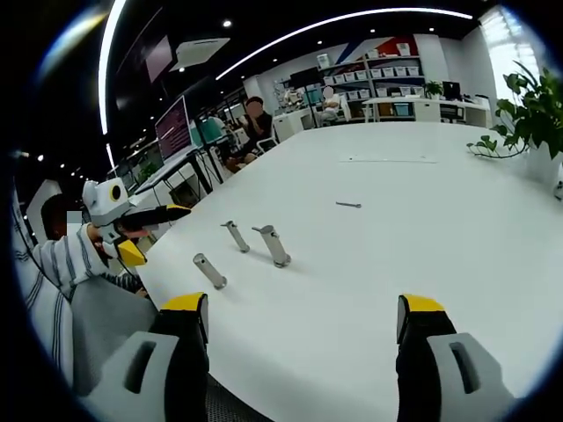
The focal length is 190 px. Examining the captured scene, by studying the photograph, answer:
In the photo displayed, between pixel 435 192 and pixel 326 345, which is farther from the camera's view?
pixel 435 192

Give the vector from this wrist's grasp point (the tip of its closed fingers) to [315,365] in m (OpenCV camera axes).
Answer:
(0.017, 0.088, 0.014)

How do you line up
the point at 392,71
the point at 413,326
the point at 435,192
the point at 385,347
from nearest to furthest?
the point at 413,326, the point at 385,347, the point at 435,192, the point at 392,71

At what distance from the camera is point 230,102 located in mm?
4855

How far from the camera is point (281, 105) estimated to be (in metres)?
5.065

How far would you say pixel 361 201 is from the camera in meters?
0.337

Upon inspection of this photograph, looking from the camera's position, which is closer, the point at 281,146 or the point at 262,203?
the point at 262,203

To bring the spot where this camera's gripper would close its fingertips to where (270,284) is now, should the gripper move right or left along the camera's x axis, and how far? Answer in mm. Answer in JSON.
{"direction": "left", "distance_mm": 36}

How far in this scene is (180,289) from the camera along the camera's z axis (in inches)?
10.96

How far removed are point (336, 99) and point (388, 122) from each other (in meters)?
3.554

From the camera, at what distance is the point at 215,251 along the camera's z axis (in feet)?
1.134

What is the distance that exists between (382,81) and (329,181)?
5141 millimetres

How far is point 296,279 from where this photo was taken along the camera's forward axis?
0.788 ft

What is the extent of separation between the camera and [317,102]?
3570 mm

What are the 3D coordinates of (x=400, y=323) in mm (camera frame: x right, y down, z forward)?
(62, 63, 82)

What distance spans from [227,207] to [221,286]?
0.281 m

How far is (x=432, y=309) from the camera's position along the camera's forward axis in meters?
0.072

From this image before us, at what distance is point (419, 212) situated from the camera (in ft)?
0.863

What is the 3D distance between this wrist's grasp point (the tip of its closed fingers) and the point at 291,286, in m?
0.113

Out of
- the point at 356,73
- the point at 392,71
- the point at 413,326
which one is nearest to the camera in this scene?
the point at 413,326

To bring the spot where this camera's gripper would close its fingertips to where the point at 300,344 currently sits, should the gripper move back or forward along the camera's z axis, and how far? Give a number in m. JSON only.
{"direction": "forward", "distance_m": 0.038}

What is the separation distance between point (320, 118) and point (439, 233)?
13.496ft

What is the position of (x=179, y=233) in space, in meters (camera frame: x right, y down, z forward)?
(-0.332, 0.053, 0.464)

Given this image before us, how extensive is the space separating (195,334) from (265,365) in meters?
0.134

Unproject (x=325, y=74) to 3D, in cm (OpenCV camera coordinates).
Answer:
(91.7, -404.4, 419.1)

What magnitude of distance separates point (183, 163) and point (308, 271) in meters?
0.698

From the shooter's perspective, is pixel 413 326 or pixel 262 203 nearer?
pixel 413 326
